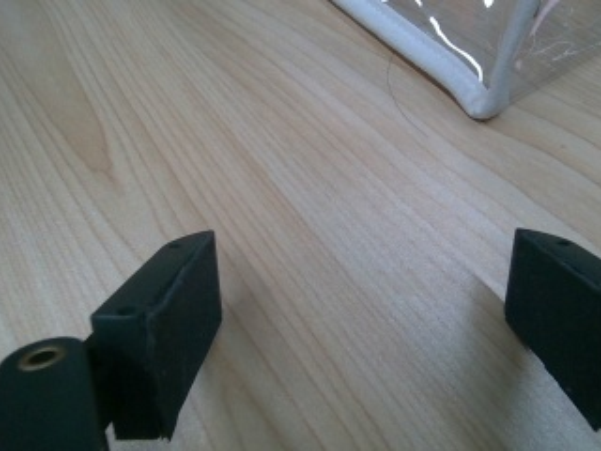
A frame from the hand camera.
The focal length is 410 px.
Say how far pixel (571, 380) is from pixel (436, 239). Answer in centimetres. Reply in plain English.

The Euclidean distance from pixel (571, 380) to pixel (436, 239) measures 5.1 cm.

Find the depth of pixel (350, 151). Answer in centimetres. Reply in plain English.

Measured from the camera, pixel (350, 151) is 12.9 cm away.

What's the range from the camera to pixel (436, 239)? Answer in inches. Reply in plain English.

The range from the camera to pixel (436, 239) is 4.4 in.

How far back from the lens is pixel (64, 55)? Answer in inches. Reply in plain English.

Measured from the camera, pixel (64, 55) is 6.3 in away.

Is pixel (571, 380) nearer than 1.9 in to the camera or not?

No

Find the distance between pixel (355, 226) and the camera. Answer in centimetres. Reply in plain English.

Looking through the camera, pixel (355, 226) is about 11.5 cm away.

